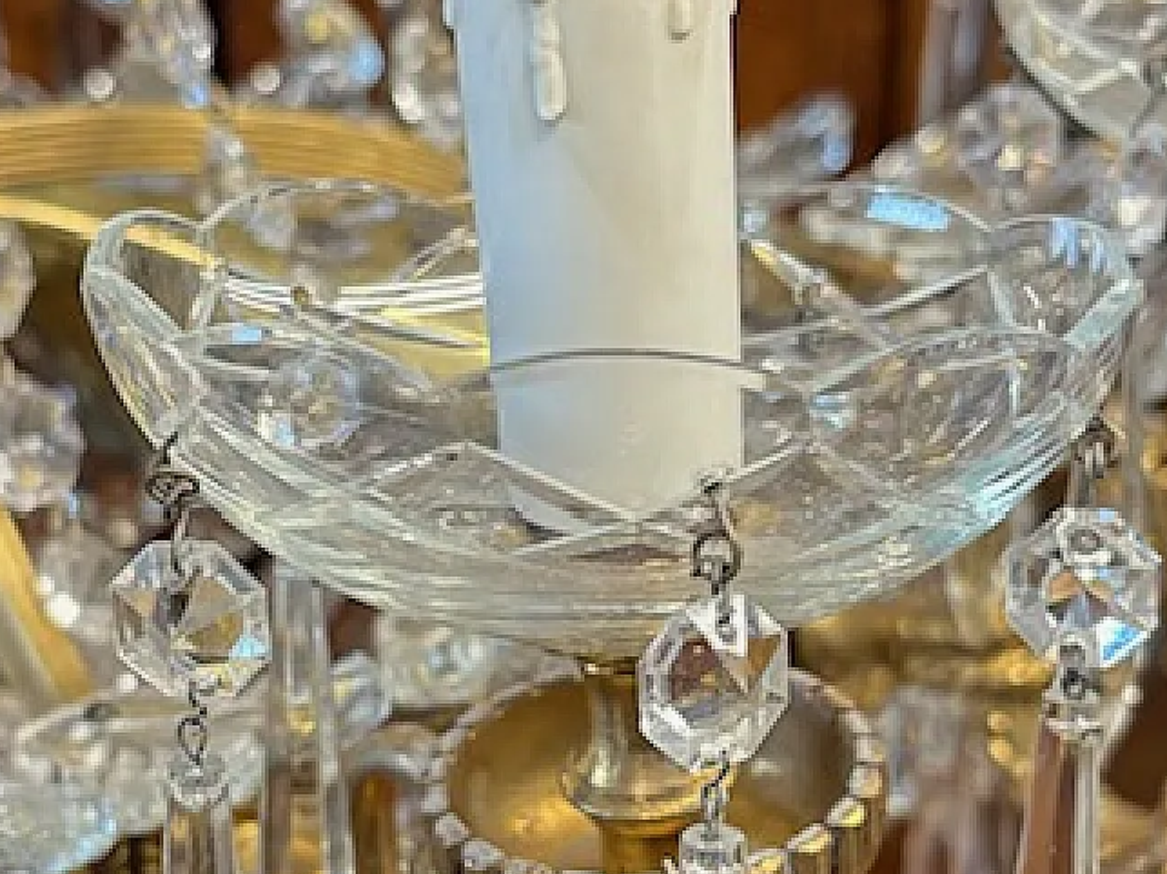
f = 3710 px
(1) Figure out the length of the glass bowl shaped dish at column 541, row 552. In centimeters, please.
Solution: around 9.1cm
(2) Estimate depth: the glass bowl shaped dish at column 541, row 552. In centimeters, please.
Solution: around 34.5cm
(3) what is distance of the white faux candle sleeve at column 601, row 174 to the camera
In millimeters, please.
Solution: around 349mm
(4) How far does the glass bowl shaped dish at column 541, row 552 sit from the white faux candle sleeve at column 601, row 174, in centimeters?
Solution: around 3.6cm
